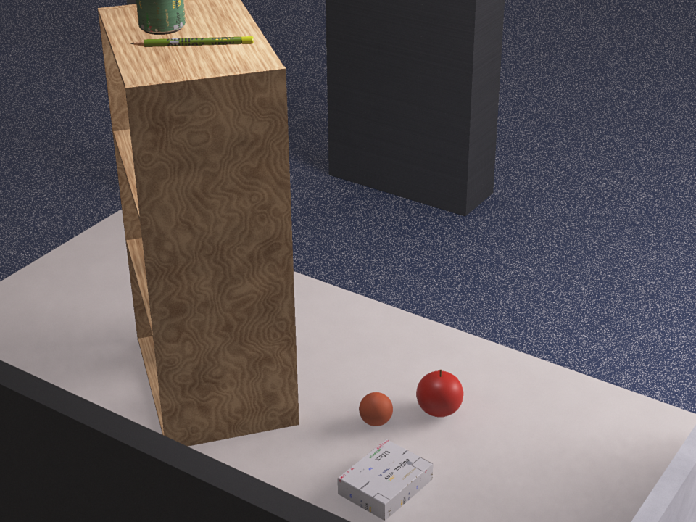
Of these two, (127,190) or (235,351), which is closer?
(235,351)

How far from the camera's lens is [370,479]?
142.7 centimetres

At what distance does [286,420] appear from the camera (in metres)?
1.544

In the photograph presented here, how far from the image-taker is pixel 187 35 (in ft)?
4.548

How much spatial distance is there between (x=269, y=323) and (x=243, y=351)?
48mm

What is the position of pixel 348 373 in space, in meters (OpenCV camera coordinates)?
(0.000, 0.151, 1.645)

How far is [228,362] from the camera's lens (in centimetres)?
147.4

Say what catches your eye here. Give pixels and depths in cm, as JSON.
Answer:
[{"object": "pen", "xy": [195, 41], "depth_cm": 135.5}]

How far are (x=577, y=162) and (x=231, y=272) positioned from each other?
2.593 meters

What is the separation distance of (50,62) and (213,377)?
10.976 feet

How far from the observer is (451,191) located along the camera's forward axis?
3.535 m

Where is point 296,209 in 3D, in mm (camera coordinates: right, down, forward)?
(-149, -152, 3598)

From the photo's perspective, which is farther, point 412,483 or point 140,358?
point 140,358

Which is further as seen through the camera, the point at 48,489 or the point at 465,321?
the point at 465,321

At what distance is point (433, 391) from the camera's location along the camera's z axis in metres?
1.534

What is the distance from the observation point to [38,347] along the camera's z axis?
5.585 feet

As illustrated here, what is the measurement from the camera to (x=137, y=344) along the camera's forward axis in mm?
1708

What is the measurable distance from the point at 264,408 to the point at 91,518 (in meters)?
0.662
